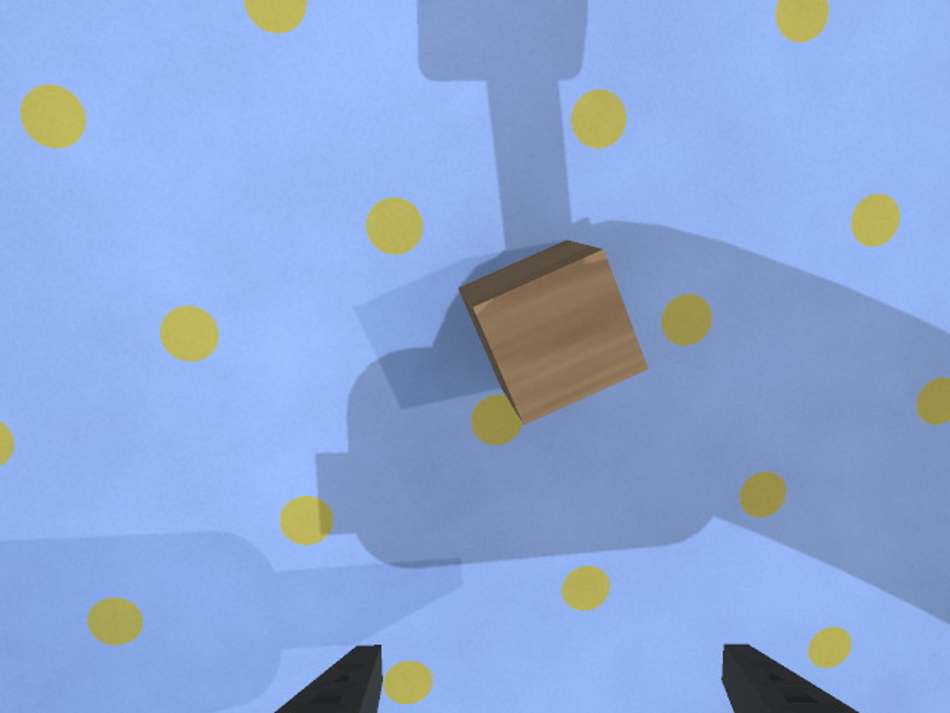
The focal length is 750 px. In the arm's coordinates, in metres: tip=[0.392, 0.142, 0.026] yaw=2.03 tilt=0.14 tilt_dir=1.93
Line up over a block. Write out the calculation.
Block: pixel (554, 329)
Where the gripper would land: (505, 534)
Error right in the image ≈ 0.006 m
Error up in the image ≈ 0.056 m
Image right, in the arm's axes = (cos(yaw), sin(yaw)) = (cos(2.03), sin(2.03)) = (-0.443, 0.896)
Image up, in the arm's axes = (-sin(yaw), cos(yaw)) = (-0.896, -0.443)
Move = error right × image right + error up × image up = 0.006 × (-0.443, 0.896) + 0.056 × (-0.896, -0.443) = (-0.053, -0.019) m
Goal = tip + move = (0.392, 0.142) + (-0.053, -0.019) = (0.339, 0.123) m
Length of the move = √((-0.053)² + (-0.019)²) = 0.056 m
Already lined up (within 0.02 m)? 0.056 ≥ 0.02, so no
